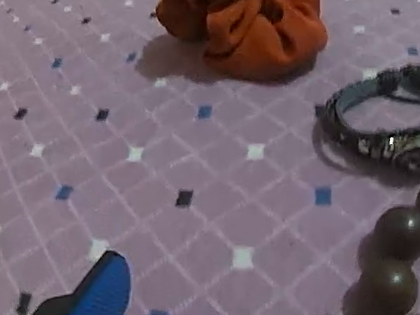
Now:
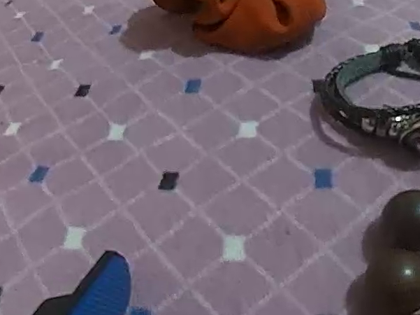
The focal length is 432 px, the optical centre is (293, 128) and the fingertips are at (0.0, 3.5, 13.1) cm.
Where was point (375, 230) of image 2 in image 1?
[369, 241]
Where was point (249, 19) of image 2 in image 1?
[257, 49]
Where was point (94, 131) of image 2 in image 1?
[114, 154]
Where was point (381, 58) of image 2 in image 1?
[378, 84]
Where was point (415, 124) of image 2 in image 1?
[406, 145]
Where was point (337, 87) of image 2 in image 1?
[337, 112]
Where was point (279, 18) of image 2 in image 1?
[284, 48]
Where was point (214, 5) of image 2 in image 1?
[224, 37]
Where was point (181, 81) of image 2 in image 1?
[194, 107]
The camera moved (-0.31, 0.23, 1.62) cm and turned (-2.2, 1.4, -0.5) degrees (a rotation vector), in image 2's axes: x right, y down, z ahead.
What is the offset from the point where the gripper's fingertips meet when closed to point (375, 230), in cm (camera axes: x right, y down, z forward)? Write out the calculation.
In image 1: (369, 241)
Lens distortion: small
Without the rotation = (369, 241) rotated by (2.2, -1.4, 0.5) degrees = (357, 224)
Shift in x = 357 - 375 = -18 px
Pixels from centre = 357 - 293 = 64 px
Depth = (focal length × move right - pixels from centre × move ahead) / shift = (432 × (-0.31) - 64 × 1.62) / (-18) = (-133.92 - 103.68) / (-18) = -237.6 / (-18) = 13.2 cm
Right of the camera = (x - centre x) × depth / focal length = (375 - 293) × 13.2 / 432 = 2.5 cm
Down from the camera = (y - centre y) × depth / focal length = (230 - 128) × 13.2 / 432 = 3.1 cm
From the fingertips = (right, down, depth) - fingertips = (2.5, 3.1, 13.2) - (0.0, 3.5, 13.1) = (2.5, -0.4, 0.1) cm
Between the fingers? maybe
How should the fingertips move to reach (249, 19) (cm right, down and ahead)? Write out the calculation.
In image 1: (257, 49)
Lens distortion: too large to triangulate
Estimated depth ≈ 19.0 cm
Right of the camera = (x - centre x) × depth / focal length = (249 - 293) × 19.0 / 432 = -1.9 cm
Down from the camera = (y - centre y) × depth / focal length = (19 - 128) × 19.0 / 432 = -4.8 cm
From the fingertips = (right, down, depth) - fingertips = (-1.9, -4.8, 19.0) - (0.0, 3.5, 13.1) = (-1.9, -8.3, 5.9) cm
Between the fingers? no
